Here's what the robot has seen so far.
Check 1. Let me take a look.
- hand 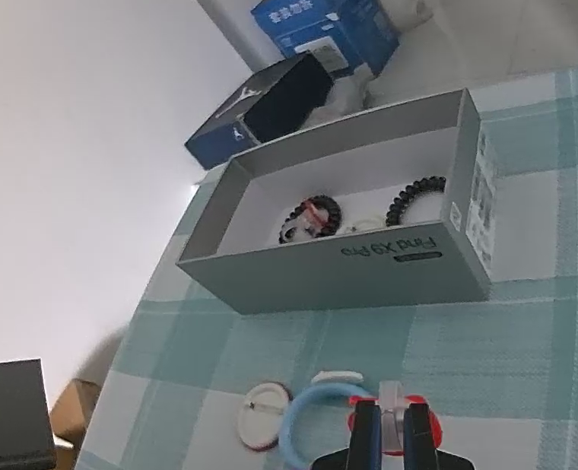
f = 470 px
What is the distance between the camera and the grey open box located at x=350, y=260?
22.6 cm
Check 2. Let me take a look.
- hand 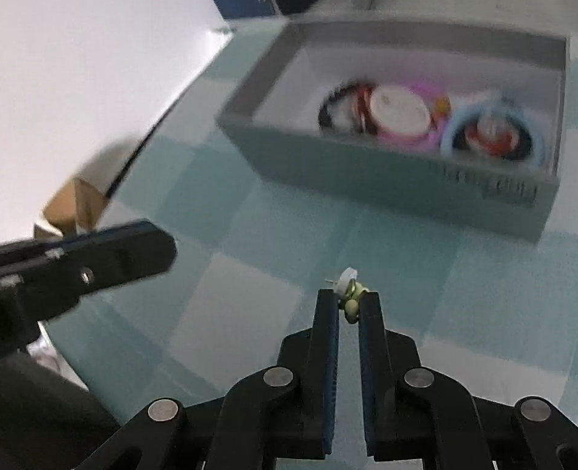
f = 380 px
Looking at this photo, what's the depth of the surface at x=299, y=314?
20.2 cm
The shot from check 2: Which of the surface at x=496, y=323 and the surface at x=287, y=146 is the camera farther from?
the surface at x=287, y=146
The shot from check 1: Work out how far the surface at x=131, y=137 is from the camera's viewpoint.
115.3 cm
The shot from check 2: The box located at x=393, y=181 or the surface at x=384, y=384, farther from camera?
the box located at x=393, y=181
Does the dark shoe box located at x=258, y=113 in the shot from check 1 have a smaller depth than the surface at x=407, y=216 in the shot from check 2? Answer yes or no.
no
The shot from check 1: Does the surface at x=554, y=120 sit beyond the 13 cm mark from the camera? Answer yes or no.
yes
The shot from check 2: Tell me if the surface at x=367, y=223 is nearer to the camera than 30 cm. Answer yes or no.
yes
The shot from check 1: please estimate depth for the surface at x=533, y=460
15.2 cm
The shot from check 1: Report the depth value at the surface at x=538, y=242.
21.5 cm
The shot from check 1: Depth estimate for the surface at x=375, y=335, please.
24.5 cm
